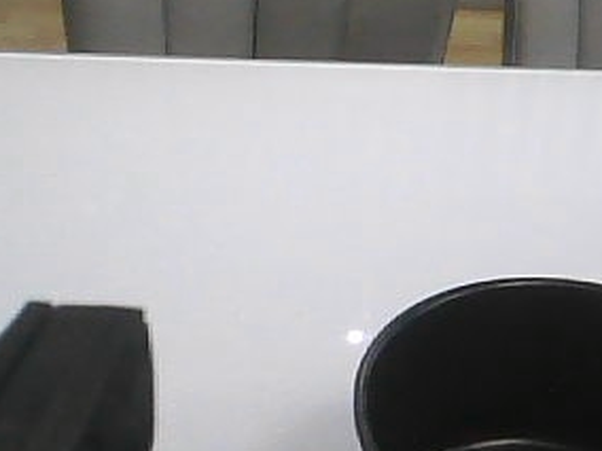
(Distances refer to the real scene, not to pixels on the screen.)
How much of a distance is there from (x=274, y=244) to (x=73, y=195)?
0.446 ft

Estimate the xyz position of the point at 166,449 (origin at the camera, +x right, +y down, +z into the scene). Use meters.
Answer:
(-0.057, 0.097, 0.477)

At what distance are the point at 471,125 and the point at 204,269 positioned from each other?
0.28m

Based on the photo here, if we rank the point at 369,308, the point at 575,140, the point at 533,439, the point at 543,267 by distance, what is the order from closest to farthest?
the point at 533,439 < the point at 369,308 < the point at 543,267 < the point at 575,140

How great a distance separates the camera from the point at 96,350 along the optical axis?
3.85 inches

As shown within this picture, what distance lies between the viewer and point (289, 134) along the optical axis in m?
0.77

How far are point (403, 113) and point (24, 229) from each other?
1.009ft

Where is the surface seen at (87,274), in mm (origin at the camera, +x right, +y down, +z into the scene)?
(-116, 26, 597)

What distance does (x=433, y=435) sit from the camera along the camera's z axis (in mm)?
457

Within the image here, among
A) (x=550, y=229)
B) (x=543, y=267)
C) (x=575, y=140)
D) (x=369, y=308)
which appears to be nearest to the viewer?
(x=369, y=308)

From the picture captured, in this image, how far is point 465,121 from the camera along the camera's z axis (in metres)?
0.80

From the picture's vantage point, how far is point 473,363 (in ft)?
1.48

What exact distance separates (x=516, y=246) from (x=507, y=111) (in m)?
0.21

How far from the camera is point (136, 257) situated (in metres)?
0.61

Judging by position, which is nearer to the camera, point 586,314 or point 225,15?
point 586,314

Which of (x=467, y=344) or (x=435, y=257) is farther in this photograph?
(x=435, y=257)

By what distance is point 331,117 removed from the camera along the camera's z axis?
0.79m

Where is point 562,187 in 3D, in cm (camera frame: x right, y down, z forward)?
(18.2, -2.6, 71.2)

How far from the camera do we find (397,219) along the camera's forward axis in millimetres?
665

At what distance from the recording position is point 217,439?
1.582 feet

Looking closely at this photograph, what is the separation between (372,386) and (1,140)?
430 mm

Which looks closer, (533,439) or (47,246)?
(533,439)

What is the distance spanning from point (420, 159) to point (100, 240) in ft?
0.78
